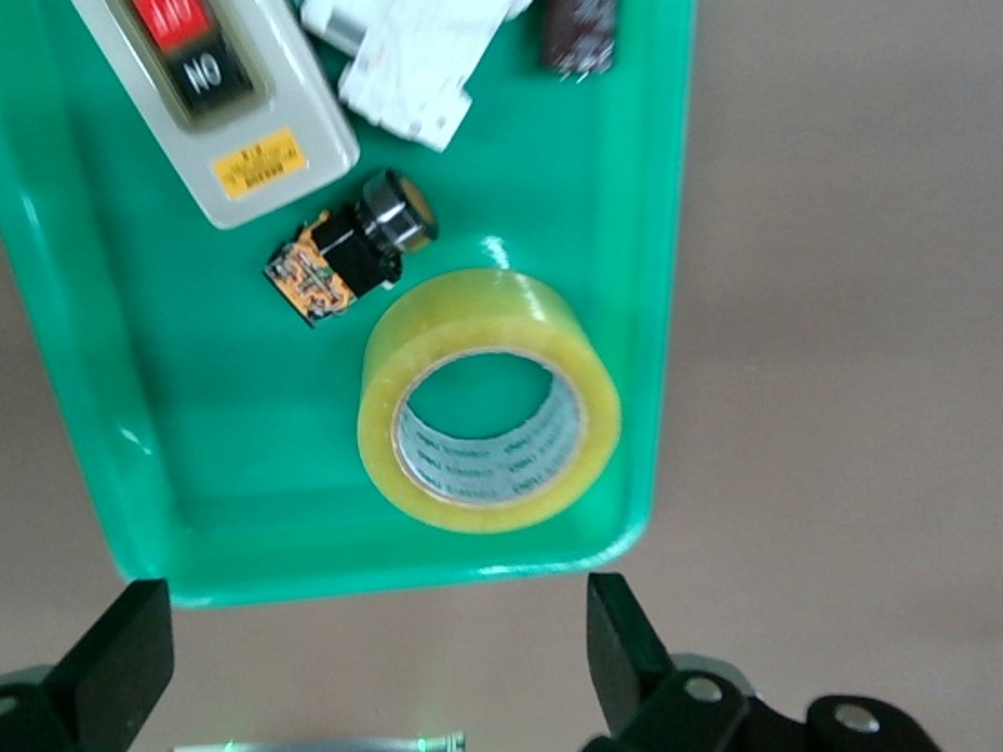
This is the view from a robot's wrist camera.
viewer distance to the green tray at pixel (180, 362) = 33 cm
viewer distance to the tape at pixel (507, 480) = 33 cm
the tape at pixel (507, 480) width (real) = 11 cm
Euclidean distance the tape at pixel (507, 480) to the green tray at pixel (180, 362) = 16 cm
